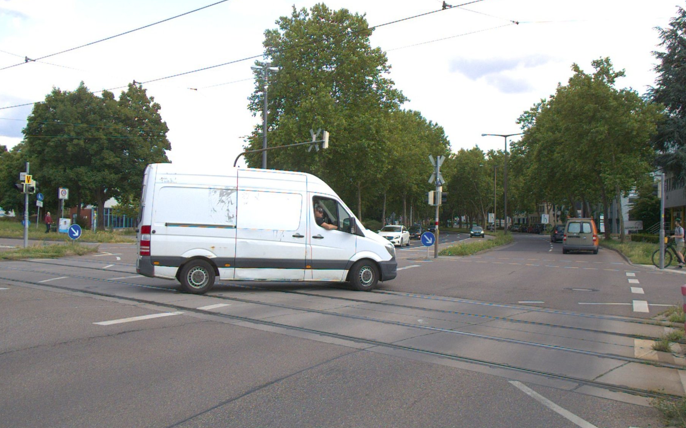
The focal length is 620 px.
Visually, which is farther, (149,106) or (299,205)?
(149,106)

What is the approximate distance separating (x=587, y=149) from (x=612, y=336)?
39.2m

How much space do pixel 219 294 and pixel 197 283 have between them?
0.52 metres

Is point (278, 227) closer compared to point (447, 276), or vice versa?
point (278, 227)

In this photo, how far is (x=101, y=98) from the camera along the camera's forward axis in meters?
53.0

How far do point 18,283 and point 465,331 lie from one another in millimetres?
10649

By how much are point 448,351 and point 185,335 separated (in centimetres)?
334

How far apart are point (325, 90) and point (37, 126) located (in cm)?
2437

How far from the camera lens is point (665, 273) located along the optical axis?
66.7ft

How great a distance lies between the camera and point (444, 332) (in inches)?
340

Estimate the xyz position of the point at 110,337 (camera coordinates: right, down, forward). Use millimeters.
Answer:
(-2861, 1451, 7560)

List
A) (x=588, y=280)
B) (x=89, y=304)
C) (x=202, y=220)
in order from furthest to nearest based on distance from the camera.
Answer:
(x=588, y=280) > (x=202, y=220) > (x=89, y=304)

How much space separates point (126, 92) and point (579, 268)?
4547 cm

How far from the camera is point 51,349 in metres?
6.82

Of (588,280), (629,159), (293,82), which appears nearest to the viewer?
(588,280)

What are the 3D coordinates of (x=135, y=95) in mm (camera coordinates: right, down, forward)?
(-19025, -10362, 56226)

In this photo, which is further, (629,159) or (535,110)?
(535,110)

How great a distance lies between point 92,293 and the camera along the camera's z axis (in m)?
12.3

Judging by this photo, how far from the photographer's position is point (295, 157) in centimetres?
4570

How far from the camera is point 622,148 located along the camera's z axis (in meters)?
45.4

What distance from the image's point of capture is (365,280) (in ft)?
45.2

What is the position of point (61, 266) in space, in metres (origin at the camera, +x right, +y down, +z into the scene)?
(-8.59, 1.53, 18.78)

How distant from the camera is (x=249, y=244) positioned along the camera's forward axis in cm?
1285
